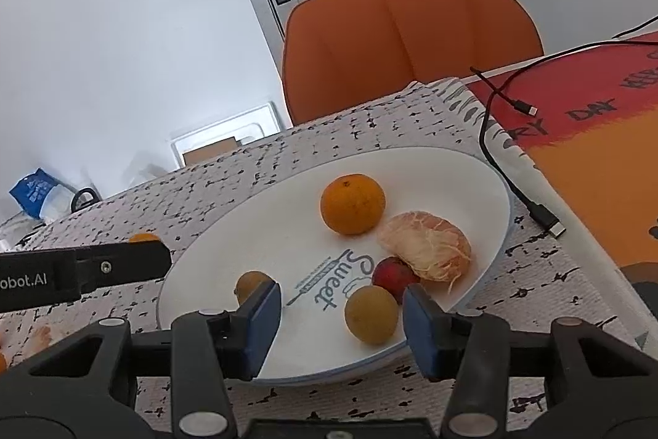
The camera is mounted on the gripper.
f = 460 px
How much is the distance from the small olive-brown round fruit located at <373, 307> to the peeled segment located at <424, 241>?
47 millimetres
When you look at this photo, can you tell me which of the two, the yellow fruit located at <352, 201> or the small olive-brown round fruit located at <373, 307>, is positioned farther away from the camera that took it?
the yellow fruit
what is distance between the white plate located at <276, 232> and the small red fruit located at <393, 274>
125 millimetres
